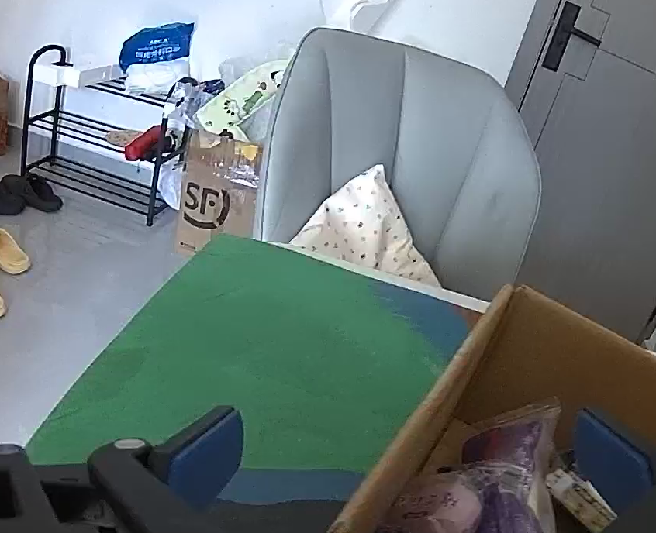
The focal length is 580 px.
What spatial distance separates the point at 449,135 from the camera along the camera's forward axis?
0.87 m

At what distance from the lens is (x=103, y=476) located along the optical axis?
0.09m

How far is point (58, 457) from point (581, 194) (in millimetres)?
1837

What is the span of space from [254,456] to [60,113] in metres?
2.13

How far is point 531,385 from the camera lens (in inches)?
11.98

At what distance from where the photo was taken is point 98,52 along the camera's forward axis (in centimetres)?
193.9

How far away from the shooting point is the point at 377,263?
2.743 ft

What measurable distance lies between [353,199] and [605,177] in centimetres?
129.7

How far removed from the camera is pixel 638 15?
1.49m

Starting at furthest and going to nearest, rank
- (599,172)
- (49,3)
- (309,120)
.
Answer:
(49,3) > (599,172) > (309,120)

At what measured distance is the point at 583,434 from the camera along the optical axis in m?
0.13

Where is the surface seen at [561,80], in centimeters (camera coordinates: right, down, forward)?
(71.5, -59.1, 163.6)

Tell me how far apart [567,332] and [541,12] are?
159.8 centimetres

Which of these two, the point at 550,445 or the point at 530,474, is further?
the point at 550,445

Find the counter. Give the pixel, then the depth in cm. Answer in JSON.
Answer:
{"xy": [278, 347], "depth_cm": 37.1}

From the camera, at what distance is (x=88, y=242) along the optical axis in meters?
1.75

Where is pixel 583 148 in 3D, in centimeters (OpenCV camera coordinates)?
(81.5, -38.9, 171.1)

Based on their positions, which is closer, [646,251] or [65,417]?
[65,417]
